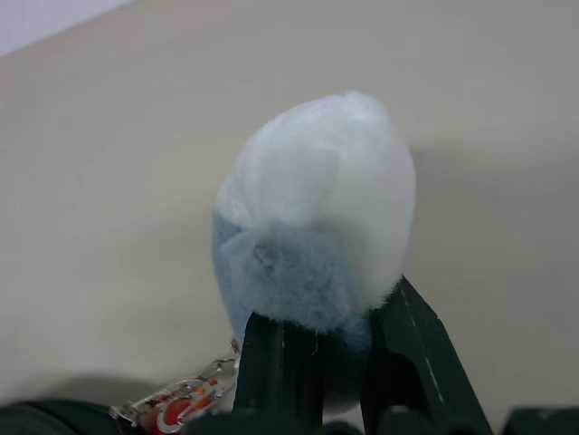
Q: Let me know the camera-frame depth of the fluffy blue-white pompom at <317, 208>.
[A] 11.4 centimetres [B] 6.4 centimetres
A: B
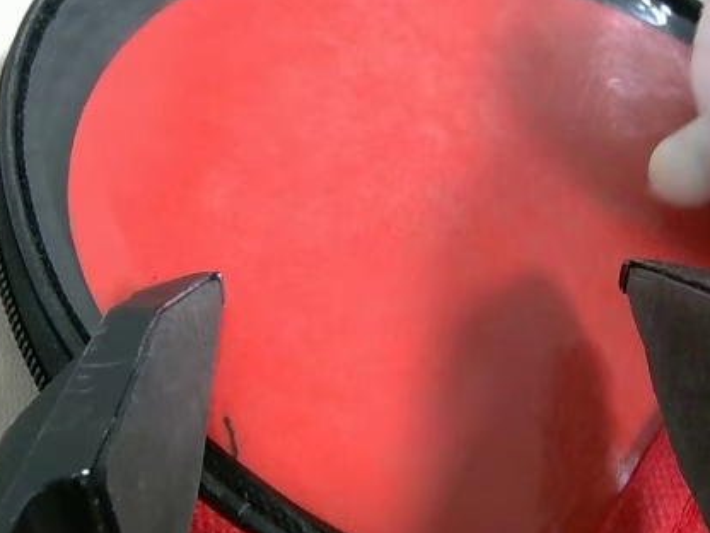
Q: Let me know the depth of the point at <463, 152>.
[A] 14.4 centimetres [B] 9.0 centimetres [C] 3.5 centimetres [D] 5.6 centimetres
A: A
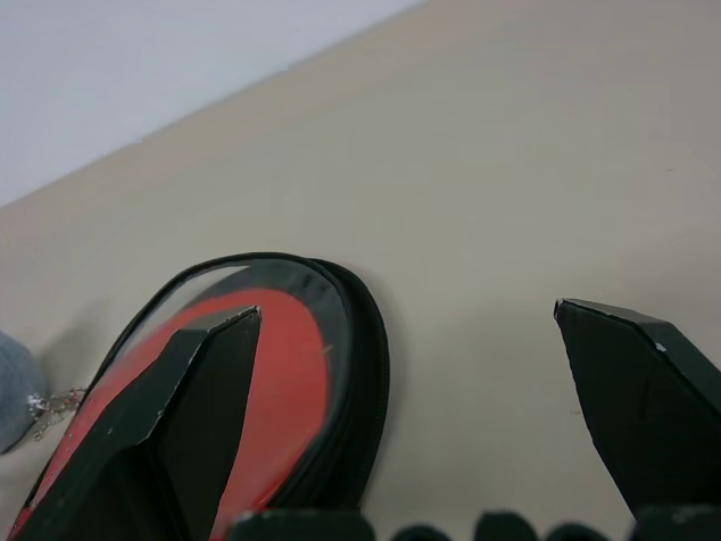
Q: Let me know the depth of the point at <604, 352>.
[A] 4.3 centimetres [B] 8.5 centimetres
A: B
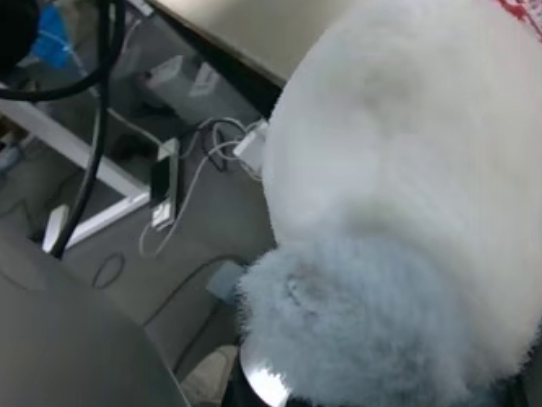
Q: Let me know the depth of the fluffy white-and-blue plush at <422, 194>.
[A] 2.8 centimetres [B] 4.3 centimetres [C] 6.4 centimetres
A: C
